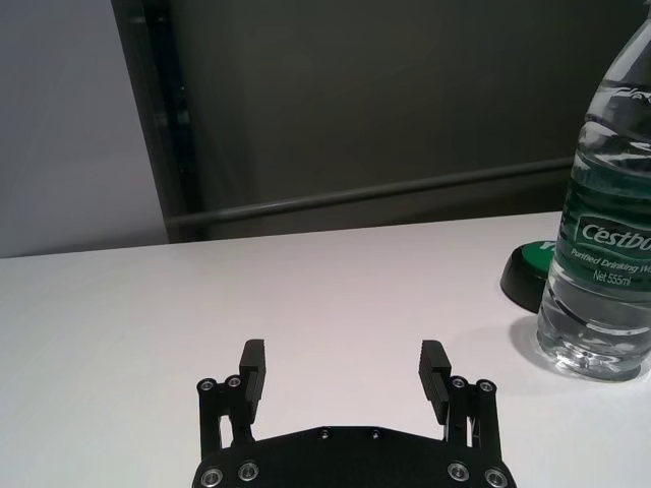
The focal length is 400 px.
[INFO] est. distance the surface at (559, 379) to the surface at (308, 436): 8.4 in
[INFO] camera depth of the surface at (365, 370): 10.6 in
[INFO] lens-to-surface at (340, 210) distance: 35.9 in
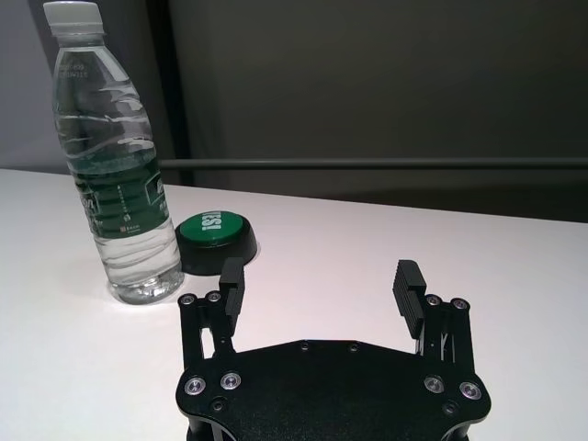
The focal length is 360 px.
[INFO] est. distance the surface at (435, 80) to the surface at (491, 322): 23.9 in
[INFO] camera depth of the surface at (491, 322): 11.5 in
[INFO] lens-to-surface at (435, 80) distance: 29.5 in
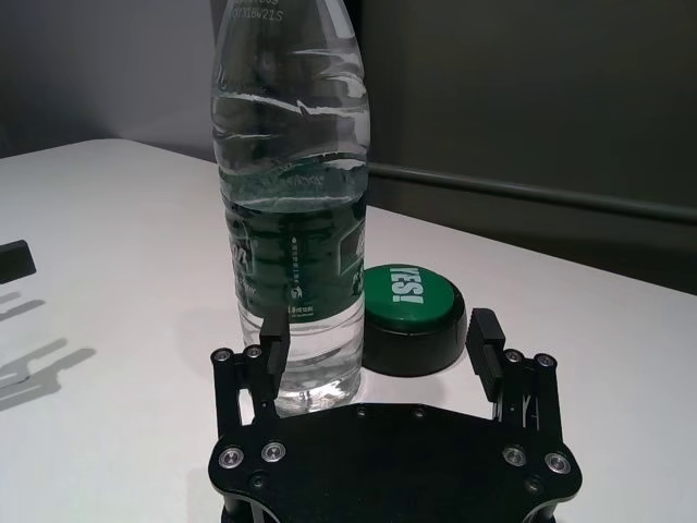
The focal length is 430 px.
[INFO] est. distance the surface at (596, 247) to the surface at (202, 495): 30.7 in
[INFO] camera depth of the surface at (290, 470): 3.9 in
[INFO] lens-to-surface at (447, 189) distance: 30.4 in
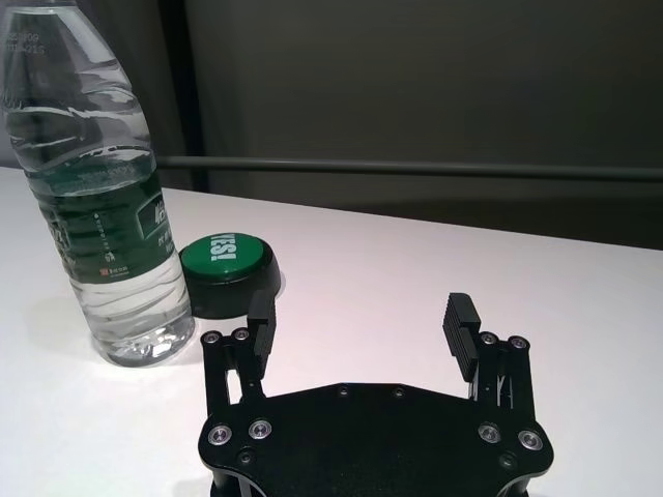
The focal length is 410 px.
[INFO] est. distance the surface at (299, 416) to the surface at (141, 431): 6.7 in
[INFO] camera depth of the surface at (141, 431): 9.1 in
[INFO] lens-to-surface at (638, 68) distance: 27.3 in
